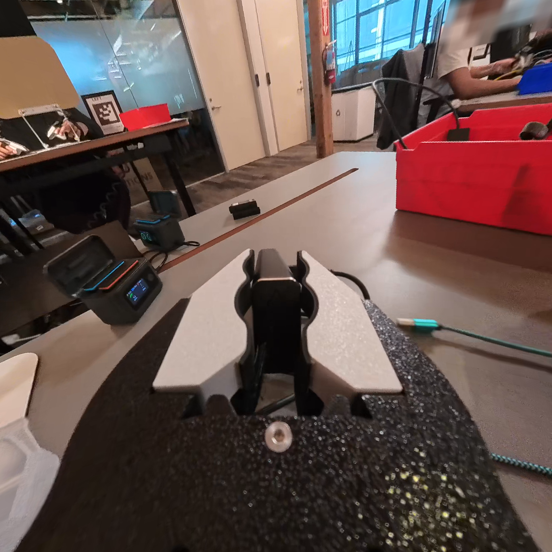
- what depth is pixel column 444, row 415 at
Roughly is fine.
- 57 millimetres
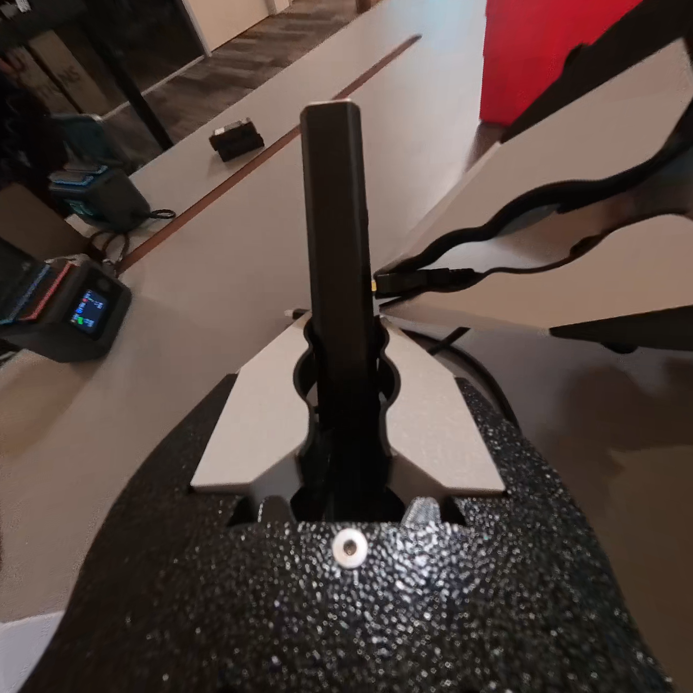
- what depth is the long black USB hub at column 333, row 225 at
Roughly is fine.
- 111 millimetres
